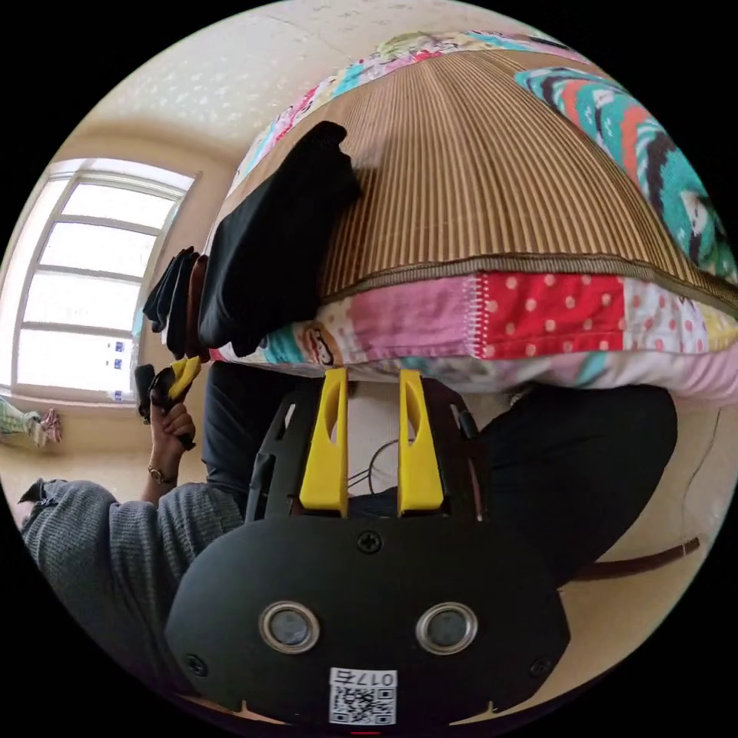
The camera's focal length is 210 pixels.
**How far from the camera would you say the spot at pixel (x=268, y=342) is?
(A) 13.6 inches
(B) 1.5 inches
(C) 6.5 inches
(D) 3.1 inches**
(A)

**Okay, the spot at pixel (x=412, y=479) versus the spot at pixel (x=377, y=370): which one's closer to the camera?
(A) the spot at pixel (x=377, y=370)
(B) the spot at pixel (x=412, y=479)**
(B)

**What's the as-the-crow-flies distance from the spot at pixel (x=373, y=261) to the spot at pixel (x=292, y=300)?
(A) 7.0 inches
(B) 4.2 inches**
(B)

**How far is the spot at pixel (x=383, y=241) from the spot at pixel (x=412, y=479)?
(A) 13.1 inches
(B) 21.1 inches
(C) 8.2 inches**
(C)

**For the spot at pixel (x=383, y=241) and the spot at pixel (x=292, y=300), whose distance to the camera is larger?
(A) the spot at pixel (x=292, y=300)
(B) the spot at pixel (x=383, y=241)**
(A)

